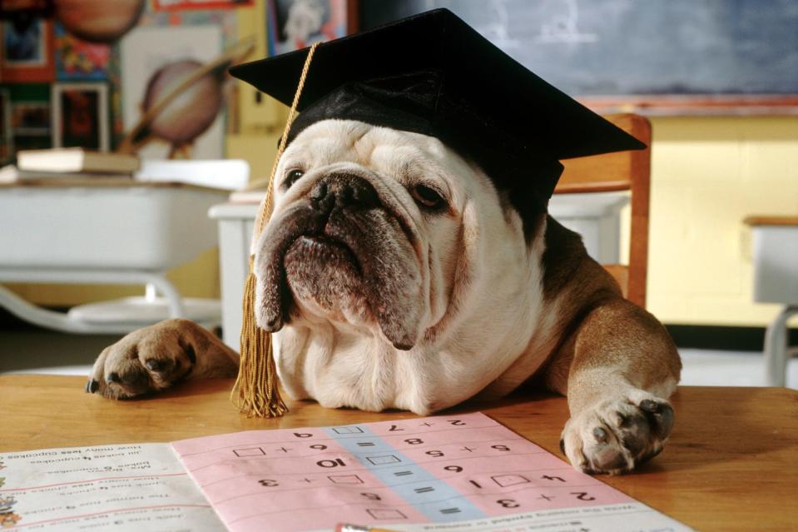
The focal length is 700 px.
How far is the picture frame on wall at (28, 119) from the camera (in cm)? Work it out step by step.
Edge pixels: (11, 119), (50, 119)
Real span ≈ 23.5 cm
Span in the image = 50 - 11 = 39 px
Distance from the camera = focal length · real span / span in the image = 700 · 23.5 / 39 = 421.8 cm
